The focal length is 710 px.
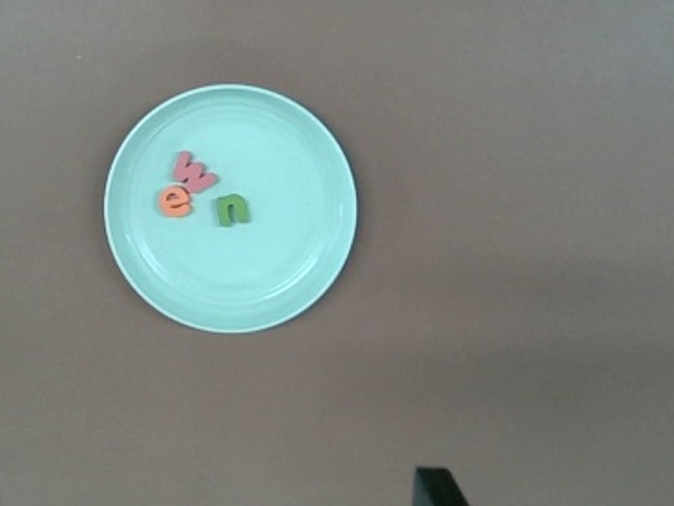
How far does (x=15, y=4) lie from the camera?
20.59 inches

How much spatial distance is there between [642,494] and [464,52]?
42.1 centimetres

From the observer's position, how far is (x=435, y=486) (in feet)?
0.46

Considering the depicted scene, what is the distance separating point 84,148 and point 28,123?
1.96 inches

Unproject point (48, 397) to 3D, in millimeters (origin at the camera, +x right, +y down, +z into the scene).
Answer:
(-251, 126, 596)

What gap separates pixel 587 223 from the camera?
60.7 cm

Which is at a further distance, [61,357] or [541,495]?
[541,495]

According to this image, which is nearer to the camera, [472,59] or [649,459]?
[472,59]

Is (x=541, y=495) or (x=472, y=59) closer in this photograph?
(x=472, y=59)

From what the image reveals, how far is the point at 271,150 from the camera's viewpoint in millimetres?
561

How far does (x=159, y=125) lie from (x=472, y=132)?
0.819 ft

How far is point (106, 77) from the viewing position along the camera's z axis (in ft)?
1.78

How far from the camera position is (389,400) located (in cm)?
62.5

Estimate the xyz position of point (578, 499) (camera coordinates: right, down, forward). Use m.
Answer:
(0.212, 0.219, 0.662)

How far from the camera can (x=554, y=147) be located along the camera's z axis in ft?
1.94

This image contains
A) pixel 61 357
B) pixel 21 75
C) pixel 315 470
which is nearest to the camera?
pixel 21 75

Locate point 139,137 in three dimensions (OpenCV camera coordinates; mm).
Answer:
(-154, -90, 535)

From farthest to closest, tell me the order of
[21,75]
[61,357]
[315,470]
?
1. [315,470]
2. [61,357]
3. [21,75]

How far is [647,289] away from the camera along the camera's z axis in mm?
625

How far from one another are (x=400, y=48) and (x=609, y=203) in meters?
0.21

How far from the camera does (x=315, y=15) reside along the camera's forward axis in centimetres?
54.9

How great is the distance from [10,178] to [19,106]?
0.06 m

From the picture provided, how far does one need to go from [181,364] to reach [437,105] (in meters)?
0.30
